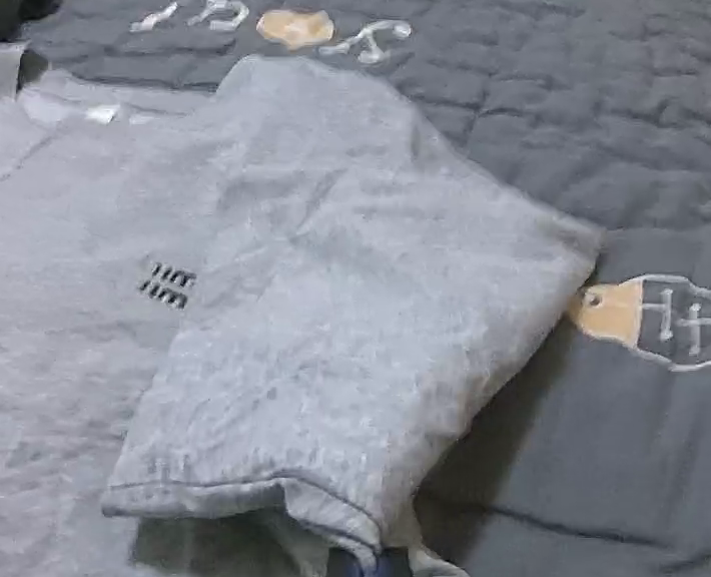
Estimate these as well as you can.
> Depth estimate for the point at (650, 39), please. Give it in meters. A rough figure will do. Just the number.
0.60
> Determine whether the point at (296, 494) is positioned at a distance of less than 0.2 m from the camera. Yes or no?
yes
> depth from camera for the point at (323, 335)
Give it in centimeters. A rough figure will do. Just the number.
24
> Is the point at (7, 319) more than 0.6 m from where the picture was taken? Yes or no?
no
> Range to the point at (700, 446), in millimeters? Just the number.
238
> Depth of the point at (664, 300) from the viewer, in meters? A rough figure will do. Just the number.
0.30
